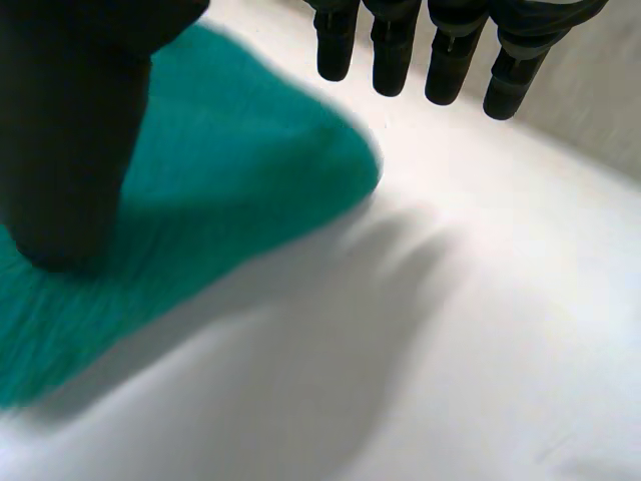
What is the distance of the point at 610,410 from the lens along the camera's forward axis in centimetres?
17.6

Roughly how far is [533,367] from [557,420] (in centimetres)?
2.5

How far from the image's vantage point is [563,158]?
0.534 m

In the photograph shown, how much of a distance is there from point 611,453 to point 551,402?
2.6cm

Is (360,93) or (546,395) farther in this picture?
(360,93)

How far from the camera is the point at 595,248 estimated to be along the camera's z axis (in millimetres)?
314

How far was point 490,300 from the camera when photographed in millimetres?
212

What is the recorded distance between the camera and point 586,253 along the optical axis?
300 mm

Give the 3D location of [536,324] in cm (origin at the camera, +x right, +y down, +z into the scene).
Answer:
(11.7, 4.6, 20.8)

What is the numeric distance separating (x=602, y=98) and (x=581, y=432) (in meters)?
0.507

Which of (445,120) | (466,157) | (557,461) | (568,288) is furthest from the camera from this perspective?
(445,120)

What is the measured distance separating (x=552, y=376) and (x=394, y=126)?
0.884ft

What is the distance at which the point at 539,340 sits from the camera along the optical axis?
7.82 inches

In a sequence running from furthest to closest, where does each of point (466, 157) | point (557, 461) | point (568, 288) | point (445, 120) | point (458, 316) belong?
point (445, 120) > point (466, 157) > point (568, 288) > point (458, 316) > point (557, 461)

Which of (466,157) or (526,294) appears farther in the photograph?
(466,157)

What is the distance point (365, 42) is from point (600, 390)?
66.2cm

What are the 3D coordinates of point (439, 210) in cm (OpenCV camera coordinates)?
(8.4, -1.8, 27.1)

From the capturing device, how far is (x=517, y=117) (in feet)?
1.900

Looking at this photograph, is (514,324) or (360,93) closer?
(514,324)

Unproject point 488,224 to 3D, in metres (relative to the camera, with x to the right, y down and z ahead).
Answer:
(0.122, -0.009, 0.280)

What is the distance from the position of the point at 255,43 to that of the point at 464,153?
0.922 ft

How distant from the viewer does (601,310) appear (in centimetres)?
24.0

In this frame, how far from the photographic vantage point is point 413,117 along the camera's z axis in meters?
0.435
